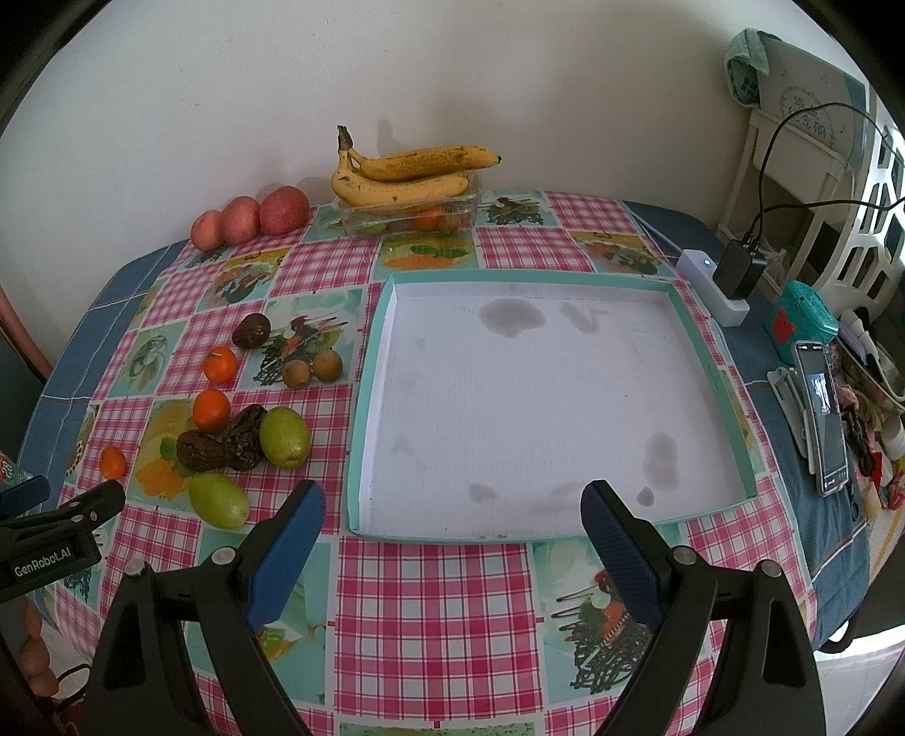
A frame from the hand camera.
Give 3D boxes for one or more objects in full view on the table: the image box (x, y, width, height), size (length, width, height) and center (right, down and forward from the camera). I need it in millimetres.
- green fruit: [188, 472, 61, 57]; [51, 36, 33]; [-165, 96, 197] mm
- dark brown dried fruit: [223, 404, 44, 67]; [55, 28, 33]; [-158, 51, 232] mm
- green fruit: [259, 407, 52, 62]; [39, 39, 31]; [-119, 53, 230] mm
- small brown round fruit: [282, 360, 29, 30]; [22, 17, 20]; [-129, 7, 273] mm
- small brown round fruit: [311, 350, 32, 32]; [24, 19, 19]; [-104, 0, 278] mm

